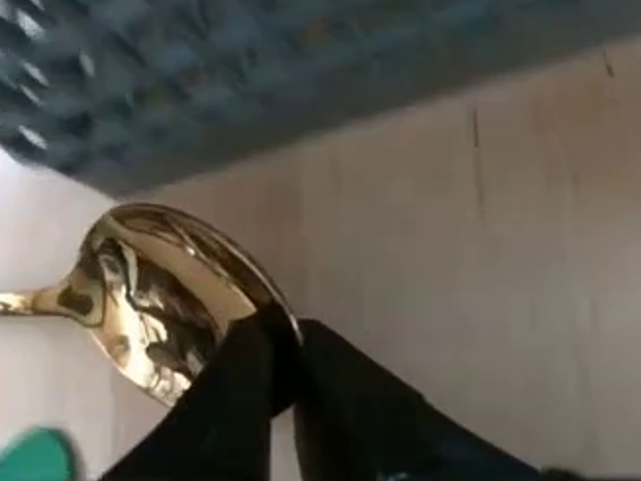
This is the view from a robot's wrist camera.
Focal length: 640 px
Comparing the spot at pixel (24, 175) and the spot at pixel (408, 128), the more distant object is the spot at pixel (24, 175).
Relative to the camera, the spot at pixel (471, 415) sits at a depth of 11.8cm.
The spot at pixel (445, 134) is at a depth of 13.3cm.
Along the camera's viewing axis, the spot at pixel (596, 262) is 11.8cm out.
The distance from the camera to the spot at pixel (210, 142) comes out to 13.8cm.
The estimated depth of the spot at pixel (449, 179) from the camera is 13.0cm.
